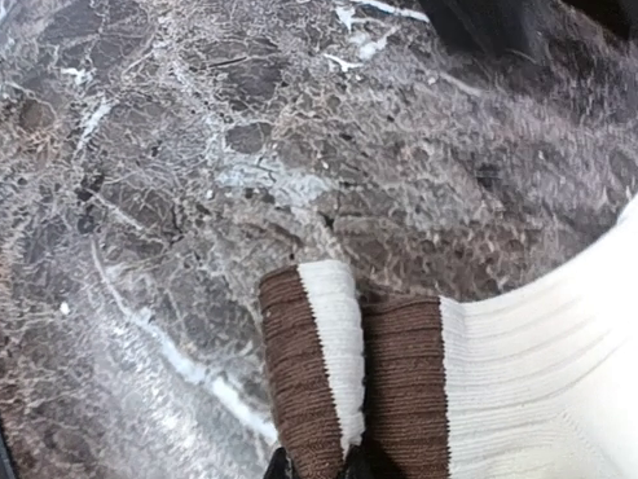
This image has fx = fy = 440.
What is the depth value of point <326, 466>?
7.7 cm

What is the Euclidean distance between point <172, 401> and point <632, 176>?
16.5 cm

Please determine how far apart point <536, 84> and point <92, 108> are.
19.2 cm

Is point <309, 335> more than 5.6 cm from where the picture was taken? True or false?
true

For this image, determine the depth of point <536, 84>.
15.3 cm

Estimate how far from the lens point <187, 401> is.
11.3 cm

Determine whether point <172, 401> is located at a distance greater than 20 cm from the camera. True or false?
false

Would you say point <632, 176> lies more than 5 cm from where the camera is? True or false?
true

